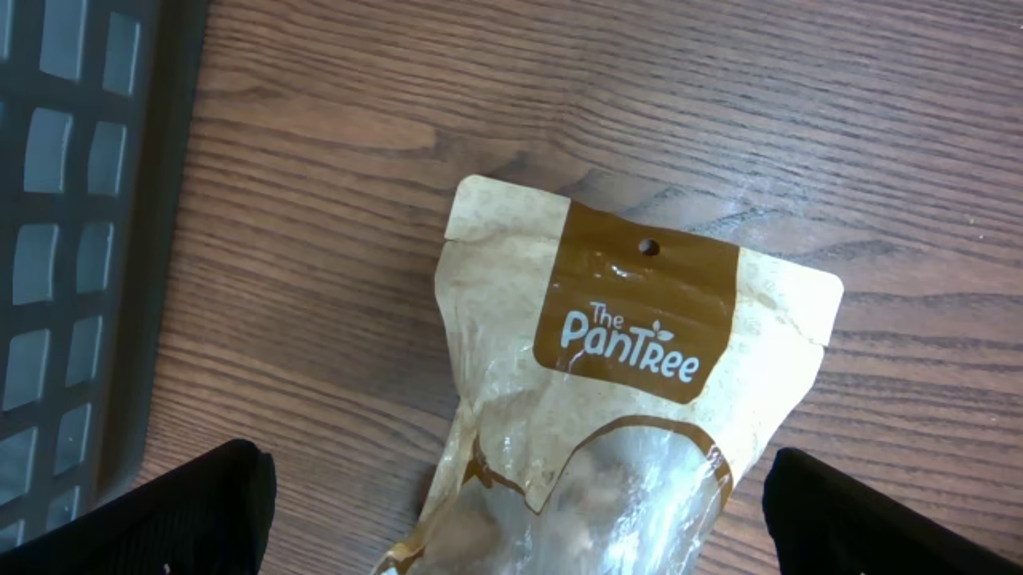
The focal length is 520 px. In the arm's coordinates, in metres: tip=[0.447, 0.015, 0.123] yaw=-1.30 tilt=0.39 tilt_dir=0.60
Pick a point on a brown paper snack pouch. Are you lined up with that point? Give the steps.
Brown paper snack pouch: at (636, 333)
Spot straight below the gripper: (545, 362)
Offset right in the image ≈ 0.032 m
Offset up in the image ≈ 0.010 m
Image right, in the arm's axes = (cos(yaw), sin(yaw)) = (cos(-1.30), sin(-1.30)) = (0.267, -0.964)
Image up, in the arm's axes = (-sin(yaw), cos(yaw)) = (0.964, 0.267)
Move = offset right × image right + offset up × image up = 0.032 × (0.267, -0.964) + 0.010 × (0.964, 0.267) = (0.018, -0.028) m
Target = tip + move = (0.447, 0.015) + (0.018, -0.028) = (0.465, -0.013) m
Distance to move = √(0.018² + (-0.028)²) = 0.033 m
Lined up (within 0.02 m)? 0.033 ≥ 0.02, so no
